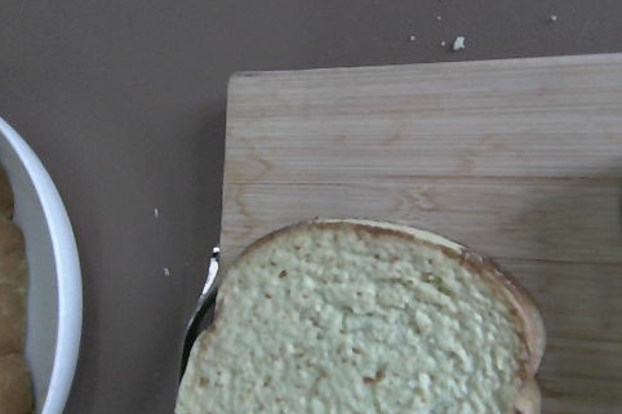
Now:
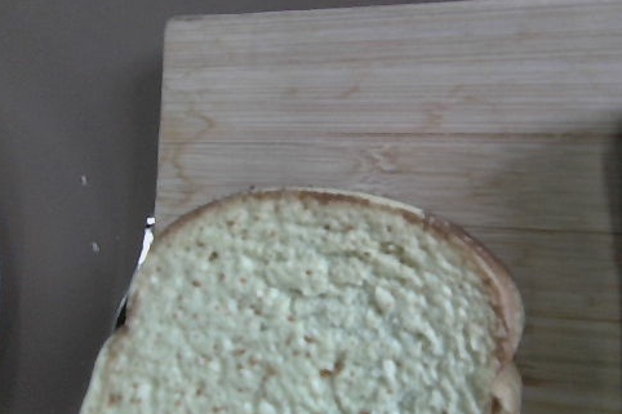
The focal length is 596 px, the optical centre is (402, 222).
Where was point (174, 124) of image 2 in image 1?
[237, 167]
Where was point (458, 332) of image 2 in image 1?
[486, 353]
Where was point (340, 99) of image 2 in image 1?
[383, 146]
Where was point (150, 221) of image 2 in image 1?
[216, 250]
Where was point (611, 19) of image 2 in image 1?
out of view
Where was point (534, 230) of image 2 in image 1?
[557, 262]
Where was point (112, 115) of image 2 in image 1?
[177, 155]
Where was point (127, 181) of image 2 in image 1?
[190, 213]
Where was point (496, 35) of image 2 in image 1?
[521, 90]
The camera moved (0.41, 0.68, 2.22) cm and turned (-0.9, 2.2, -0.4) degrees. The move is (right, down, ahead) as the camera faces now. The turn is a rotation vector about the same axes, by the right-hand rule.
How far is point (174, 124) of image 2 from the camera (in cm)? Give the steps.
In image 1: (237, 167)
Lens distortion: small
Without the rotation = (237, 167) rotated by (0.9, -2.2, 0.4) degrees = (212, 156)
Parallax in x = 212 − 174 = 38 px
Pixels from centre = 212 − 402 = -190 px
Depth = (focal length × move right − pixels from centre × move ahead) ÷ parallax = (596 × 0.41 − (-190) × 2.22) ÷ 38 = (244.36 − (-421.8)) ÷ 38 = 666.16 ÷ 38 = 17.5 cm
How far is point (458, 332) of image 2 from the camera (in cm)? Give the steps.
In image 1: (486, 353)
Lens distortion: small
Without the rotation = (486, 353) rotated by (0.9, -2.2, 0.4) degrees = (462, 343)
Parallax in y = 343 − 332 = 11 px
Pixels from centre = 343 − 222 = 121 px
Depth = (focal length × move down − pixels from centre × move ahead) ÷ parallax = (596 × 0.68 − 121 × 2.22) ÷ 11 = (405.28 − 268.62) ÷ 11 = 136.66 ÷ 11 = 12.4 cm
